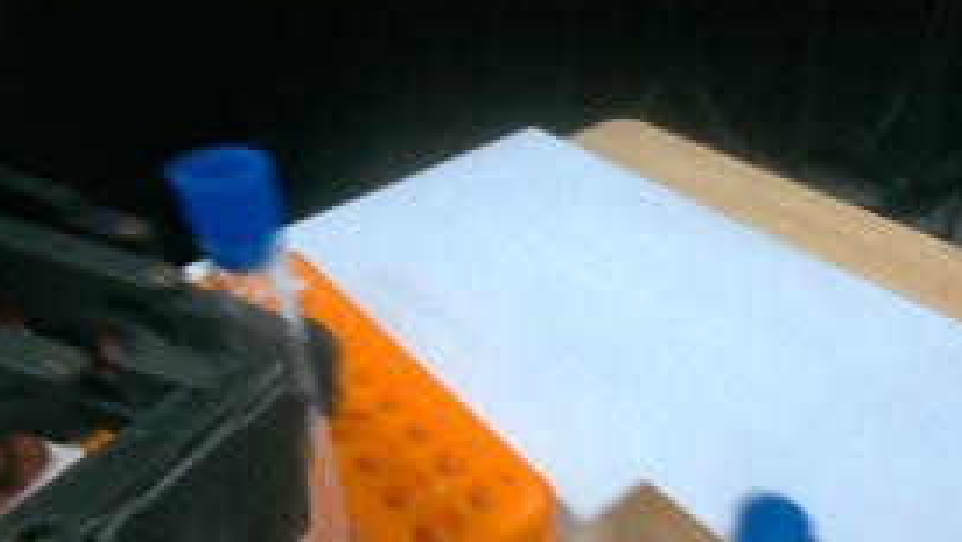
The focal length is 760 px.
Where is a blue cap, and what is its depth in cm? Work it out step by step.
Location: (225, 183)
Opposite edges: (191, 223), (274, 186)
Size in pixels = √((274 - 191)² + (223 - 186)²) = 91 px
Real size ≈ 1.6 cm
Depth = focal length × real size / size in pixels = 760 × 1.6 / 91 = 13.4 cm
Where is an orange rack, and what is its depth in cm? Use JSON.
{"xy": [453, 508], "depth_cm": 26.4}
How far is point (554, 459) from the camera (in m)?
0.345
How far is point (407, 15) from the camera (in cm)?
114.2
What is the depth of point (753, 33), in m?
1.500
